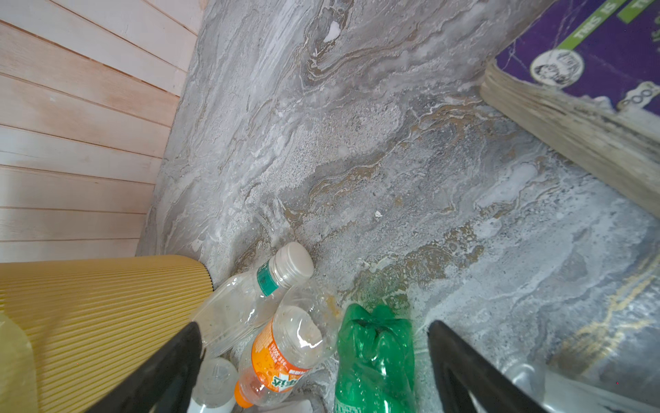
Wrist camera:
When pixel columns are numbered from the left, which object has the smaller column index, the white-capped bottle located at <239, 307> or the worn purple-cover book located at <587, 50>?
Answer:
the white-capped bottle
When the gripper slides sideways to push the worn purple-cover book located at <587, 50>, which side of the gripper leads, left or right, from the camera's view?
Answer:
right
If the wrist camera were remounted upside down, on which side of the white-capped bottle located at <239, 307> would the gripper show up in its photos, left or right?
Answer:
left
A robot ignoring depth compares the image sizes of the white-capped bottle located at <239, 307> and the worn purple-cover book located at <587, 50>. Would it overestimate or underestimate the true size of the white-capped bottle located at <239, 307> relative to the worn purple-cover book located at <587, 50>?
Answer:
underestimate
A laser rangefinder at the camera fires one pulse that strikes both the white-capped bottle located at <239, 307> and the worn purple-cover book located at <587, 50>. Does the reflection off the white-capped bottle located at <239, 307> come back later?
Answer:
yes
